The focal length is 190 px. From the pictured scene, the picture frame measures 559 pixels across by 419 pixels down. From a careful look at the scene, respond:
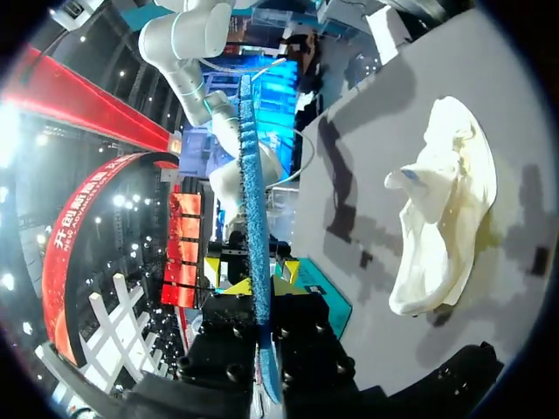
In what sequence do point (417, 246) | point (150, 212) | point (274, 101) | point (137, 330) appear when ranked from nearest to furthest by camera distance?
point (417, 246)
point (274, 101)
point (137, 330)
point (150, 212)

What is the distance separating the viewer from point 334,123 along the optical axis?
0.581 m

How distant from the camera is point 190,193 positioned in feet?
22.154

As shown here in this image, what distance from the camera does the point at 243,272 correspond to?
0.989ft

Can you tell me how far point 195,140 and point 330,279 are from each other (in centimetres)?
222.0

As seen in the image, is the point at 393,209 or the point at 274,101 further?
the point at 274,101

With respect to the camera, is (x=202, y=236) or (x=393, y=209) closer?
(x=393, y=209)

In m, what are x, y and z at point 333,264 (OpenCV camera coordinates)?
(0.187, 0.173, 0.543)

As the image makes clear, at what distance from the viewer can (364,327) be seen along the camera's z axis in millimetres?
329

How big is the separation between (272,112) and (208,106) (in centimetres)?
204.7

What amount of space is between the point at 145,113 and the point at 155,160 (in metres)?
1.679

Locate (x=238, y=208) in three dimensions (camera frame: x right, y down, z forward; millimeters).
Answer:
(-77, -2, 404)

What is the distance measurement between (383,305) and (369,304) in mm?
53

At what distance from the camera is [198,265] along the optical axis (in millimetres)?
6767

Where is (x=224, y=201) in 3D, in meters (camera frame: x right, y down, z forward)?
(-0.111, -0.018, 0.412)

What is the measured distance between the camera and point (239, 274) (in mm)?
301

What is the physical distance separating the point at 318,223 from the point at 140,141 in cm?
543.2

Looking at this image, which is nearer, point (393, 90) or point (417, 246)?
point (417, 246)

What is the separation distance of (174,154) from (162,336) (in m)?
7.619

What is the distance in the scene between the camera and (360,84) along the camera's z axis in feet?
1.315

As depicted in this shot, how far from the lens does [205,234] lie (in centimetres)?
686.7

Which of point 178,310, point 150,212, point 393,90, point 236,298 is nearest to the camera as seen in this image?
point 236,298

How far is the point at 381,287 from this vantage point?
316 mm
